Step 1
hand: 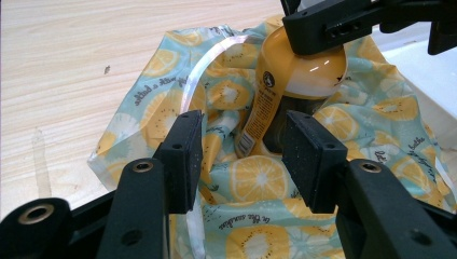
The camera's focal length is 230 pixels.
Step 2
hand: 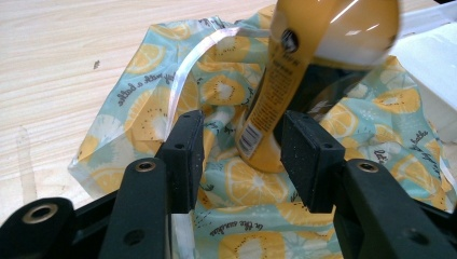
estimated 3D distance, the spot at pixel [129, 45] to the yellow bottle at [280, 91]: 264mm
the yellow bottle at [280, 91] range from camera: 122mm
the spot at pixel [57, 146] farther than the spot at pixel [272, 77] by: 93mm
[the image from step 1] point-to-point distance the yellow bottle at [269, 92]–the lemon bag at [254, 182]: 65mm
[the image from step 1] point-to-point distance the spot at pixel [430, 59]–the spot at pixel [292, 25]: 431mm
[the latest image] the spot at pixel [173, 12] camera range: 367mm
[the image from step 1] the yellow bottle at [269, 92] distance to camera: 161mm
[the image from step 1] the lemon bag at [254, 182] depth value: 167mm
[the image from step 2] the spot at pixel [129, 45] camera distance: 311mm
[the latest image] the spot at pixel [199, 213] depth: 152mm
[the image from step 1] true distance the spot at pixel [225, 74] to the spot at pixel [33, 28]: 314mm
